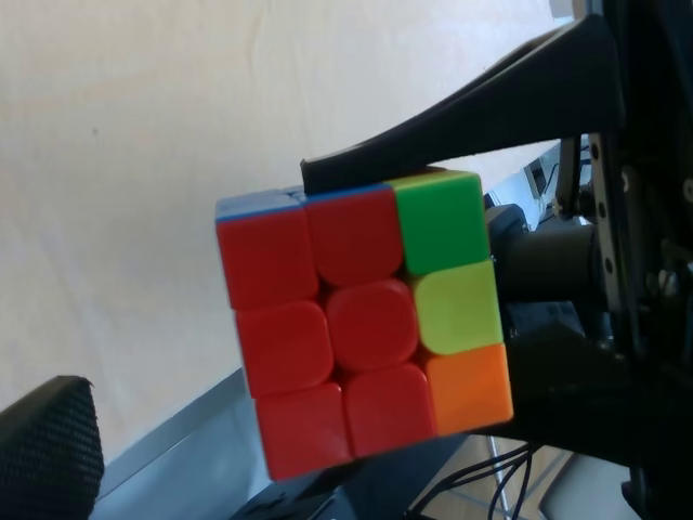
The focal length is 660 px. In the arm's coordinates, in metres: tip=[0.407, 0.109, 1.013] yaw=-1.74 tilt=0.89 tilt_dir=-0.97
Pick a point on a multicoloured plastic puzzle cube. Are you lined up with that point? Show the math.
Multicoloured plastic puzzle cube: at (362, 289)
Where the gripper would land, going straight down: (292, 411)
Error right in the image: about 0.008 m
Error up in the image: about 0.025 m
Image right, in the arm's axes = (cos(yaw), sin(yaw)) = (cos(-1.74), sin(-1.74)) = (-0.168, -0.986)
Image up, in the arm's axes = (-sin(yaw), cos(yaw)) = (0.986, -0.168)
Move = error right * image right + error up * image up = 0.008 * (-0.168, -0.986) + 0.025 * (0.986, -0.168) = (0.023, -0.012) m
New position = tip + move = (0.407, 0.109) + (0.023, -0.012) = (0.430, 0.097) m
Distance to move = sqrt(0.023^2 + (-0.012)^2) = 0.026 m
Lined up (within 0.02 m)? 0.026 >= 0.02, so no
